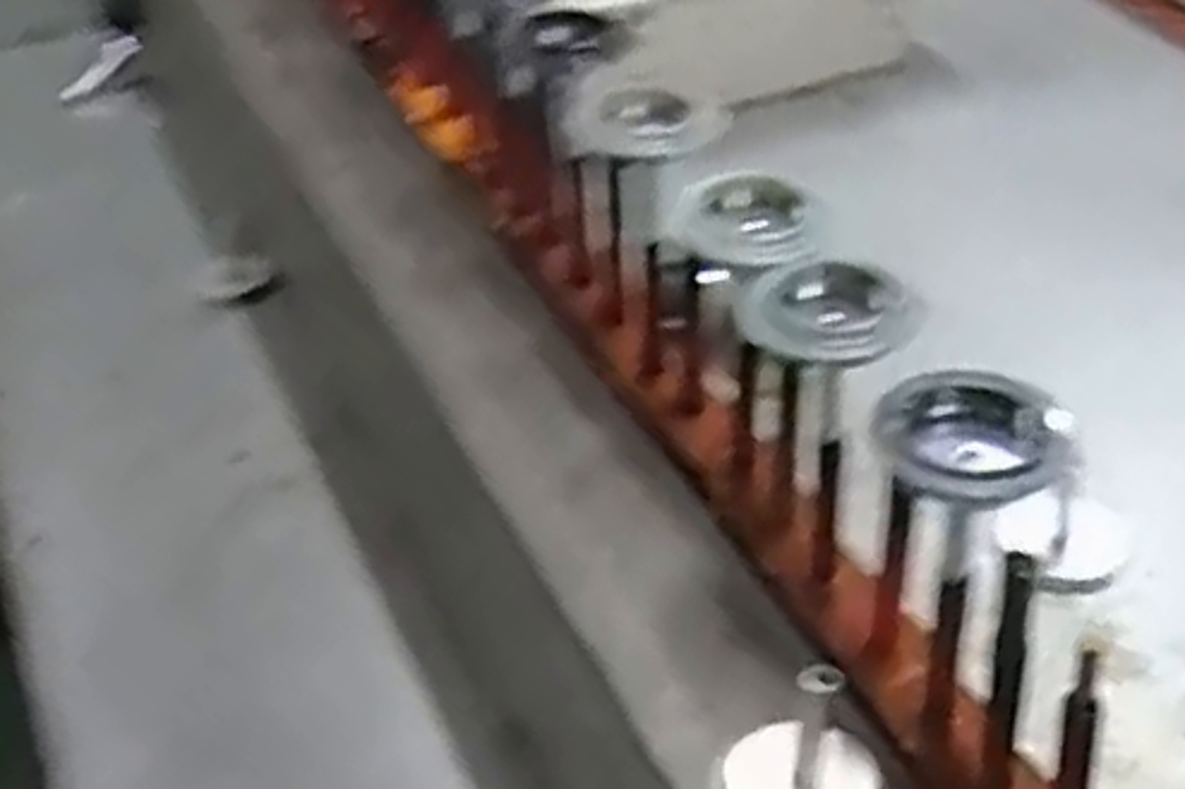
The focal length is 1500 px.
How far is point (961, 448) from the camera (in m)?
0.609
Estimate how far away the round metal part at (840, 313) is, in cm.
69.0
